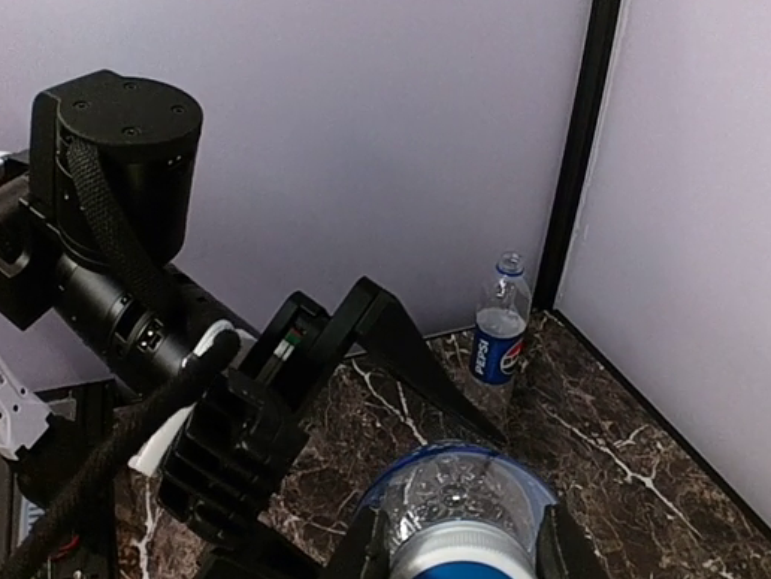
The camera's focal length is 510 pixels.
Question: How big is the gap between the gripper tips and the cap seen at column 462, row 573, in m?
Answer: 0.027 m

